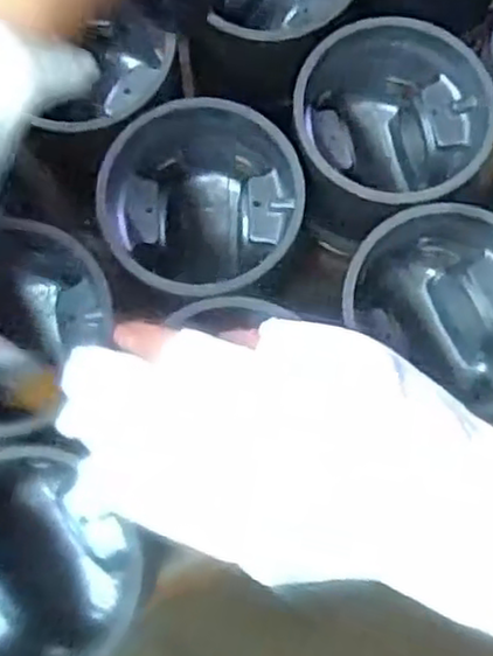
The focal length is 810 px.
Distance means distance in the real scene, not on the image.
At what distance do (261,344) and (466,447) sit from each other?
0.281 ft

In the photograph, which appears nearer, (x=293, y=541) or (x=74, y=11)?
(x=74, y=11)

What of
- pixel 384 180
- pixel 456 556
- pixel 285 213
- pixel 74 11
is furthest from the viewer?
pixel 384 180

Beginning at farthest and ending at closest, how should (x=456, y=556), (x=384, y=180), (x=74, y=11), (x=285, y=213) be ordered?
(x=384, y=180), (x=285, y=213), (x=456, y=556), (x=74, y=11)

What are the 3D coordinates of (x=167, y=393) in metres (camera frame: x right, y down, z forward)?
(-0.031, 0.024, 0.320)

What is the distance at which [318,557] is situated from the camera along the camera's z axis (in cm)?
31.9

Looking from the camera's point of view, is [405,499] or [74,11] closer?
[74,11]

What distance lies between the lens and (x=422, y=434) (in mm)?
316

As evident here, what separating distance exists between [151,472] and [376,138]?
22.4 cm

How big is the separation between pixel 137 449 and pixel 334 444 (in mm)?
76

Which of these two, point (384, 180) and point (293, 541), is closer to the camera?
point (293, 541)

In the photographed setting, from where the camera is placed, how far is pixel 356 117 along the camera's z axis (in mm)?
429

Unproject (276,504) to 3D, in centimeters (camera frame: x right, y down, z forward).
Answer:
(1.1, 6.6, 32.1)

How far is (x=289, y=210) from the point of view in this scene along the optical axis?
361mm

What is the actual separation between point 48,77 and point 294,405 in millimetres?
155

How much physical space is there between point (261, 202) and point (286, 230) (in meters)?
0.023

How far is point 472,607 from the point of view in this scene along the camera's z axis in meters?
0.309

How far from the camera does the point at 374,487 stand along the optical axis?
32.0 centimetres

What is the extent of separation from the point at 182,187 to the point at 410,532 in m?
0.205

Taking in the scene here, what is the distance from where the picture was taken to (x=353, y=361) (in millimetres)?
320

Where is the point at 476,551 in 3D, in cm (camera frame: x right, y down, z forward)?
(8.4, 8.0, 31.1)

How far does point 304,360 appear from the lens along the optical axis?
320 millimetres

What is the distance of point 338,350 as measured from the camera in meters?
0.321
